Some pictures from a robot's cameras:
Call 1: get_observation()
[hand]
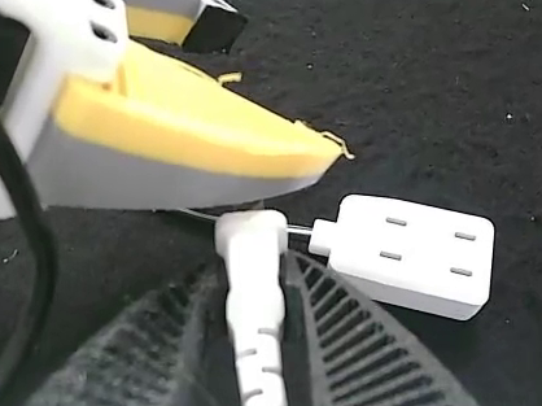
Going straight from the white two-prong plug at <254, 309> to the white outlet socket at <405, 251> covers 8.1 centimeters.
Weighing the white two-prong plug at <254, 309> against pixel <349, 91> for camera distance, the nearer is the white two-prong plug at <254, 309>.
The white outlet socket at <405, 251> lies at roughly 17.9 centimeters from the camera.
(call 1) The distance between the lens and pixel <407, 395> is 8.7 centimeters.
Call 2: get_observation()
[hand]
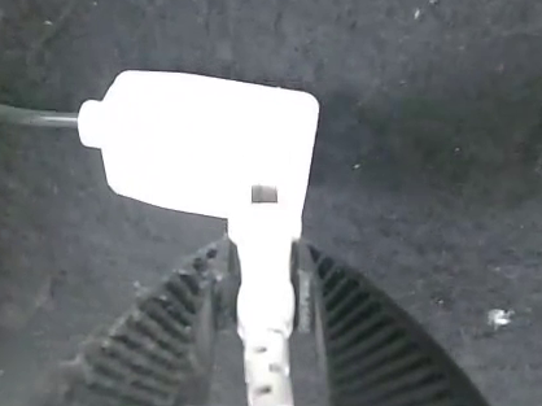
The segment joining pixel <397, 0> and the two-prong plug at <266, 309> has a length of 7.0 centimeters.
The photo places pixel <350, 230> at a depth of 16.6 centimeters.
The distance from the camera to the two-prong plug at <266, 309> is 12.0 centimeters.
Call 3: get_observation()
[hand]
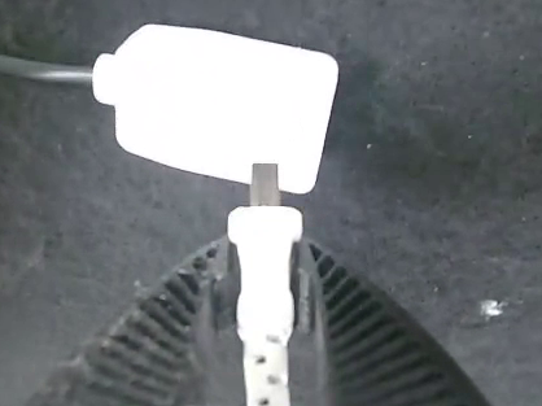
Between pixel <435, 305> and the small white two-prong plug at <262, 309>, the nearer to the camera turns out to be the small white two-prong plug at <262, 309>.
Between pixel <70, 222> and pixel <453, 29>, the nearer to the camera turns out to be pixel <453, 29>.
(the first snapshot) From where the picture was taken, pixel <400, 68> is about 23.5 centimeters away.
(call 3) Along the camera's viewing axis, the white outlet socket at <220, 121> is 13.2 centimeters out.
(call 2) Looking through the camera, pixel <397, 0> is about 12.3 centimeters away.
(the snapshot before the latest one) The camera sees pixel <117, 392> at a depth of 8.9 centimeters.
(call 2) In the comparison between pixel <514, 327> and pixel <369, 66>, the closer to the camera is pixel <369, 66>.
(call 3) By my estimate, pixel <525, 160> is 14.8 centimeters from the camera.
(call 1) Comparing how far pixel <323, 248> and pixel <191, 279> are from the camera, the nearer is pixel <191, 279>.
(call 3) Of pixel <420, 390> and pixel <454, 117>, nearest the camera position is pixel <420, 390>.
